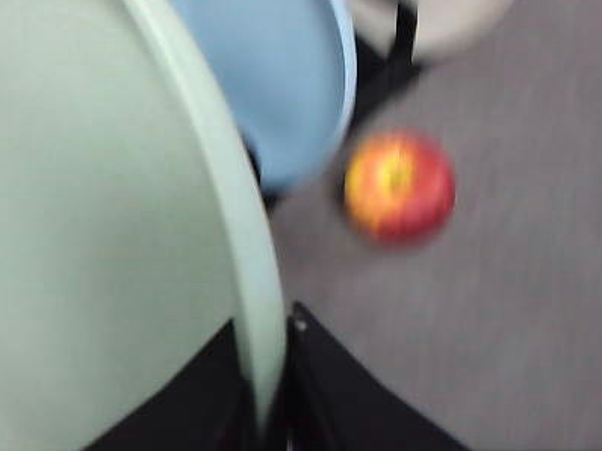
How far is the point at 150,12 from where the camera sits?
0.104m

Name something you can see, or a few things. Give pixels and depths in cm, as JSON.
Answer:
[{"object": "green plate", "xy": [34, 171], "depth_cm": 17.9}]

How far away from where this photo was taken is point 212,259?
0.142 metres

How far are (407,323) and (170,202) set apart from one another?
0.328 metres

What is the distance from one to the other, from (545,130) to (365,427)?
0.455m

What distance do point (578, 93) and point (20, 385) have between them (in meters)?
0.447

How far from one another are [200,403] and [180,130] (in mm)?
65

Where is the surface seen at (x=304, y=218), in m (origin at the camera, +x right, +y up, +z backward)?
(0.003, 0.005, -0.500)

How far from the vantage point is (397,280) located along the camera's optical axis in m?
0.467

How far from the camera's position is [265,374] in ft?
0.349

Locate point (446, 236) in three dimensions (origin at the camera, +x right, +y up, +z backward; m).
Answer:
(0.100, -0.008, -0.475)

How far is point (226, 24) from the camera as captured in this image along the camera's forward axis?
0.475m

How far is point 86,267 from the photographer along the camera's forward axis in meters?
0.173

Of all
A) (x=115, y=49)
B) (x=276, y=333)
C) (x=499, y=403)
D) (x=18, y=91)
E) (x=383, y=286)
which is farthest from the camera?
(x=383, y=286)

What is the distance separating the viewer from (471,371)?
0.433m

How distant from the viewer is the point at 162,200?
14.9cm

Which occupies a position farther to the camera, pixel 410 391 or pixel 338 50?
pixel 410 391

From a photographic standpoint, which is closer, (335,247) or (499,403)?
(499,403)
